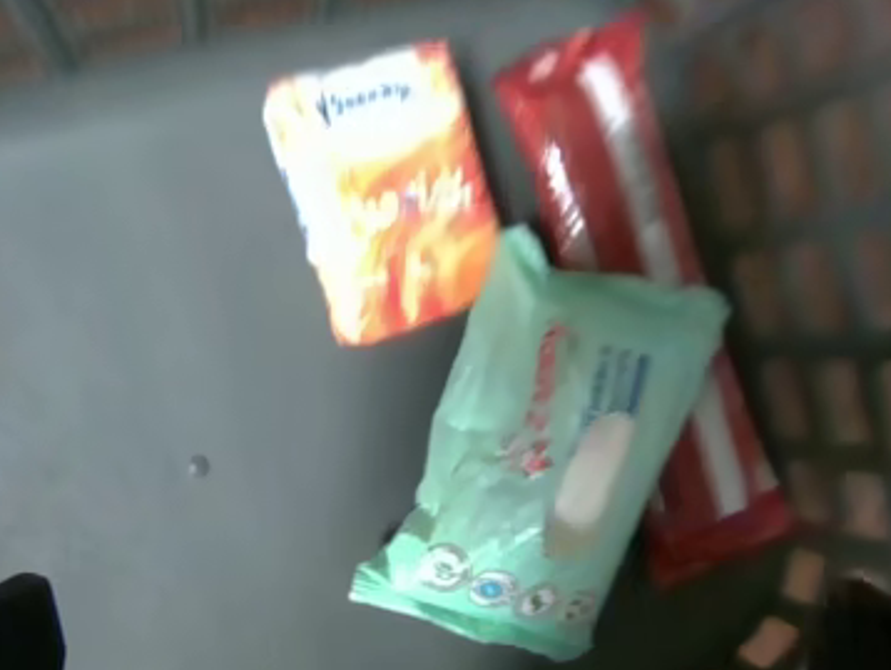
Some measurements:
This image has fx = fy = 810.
Query: Suppose the camera faces due south. Is the green wipes pack @ x=563, y=449 on the east or west side of the orange packet @ x=377, y=188?
Result: west
Query: Cropping steadily from the left border, which object starts losing pixels first: the orange packet @ x=377, y=188 or the green wipes pack @ x=563, y=449?
Result: the orange packet
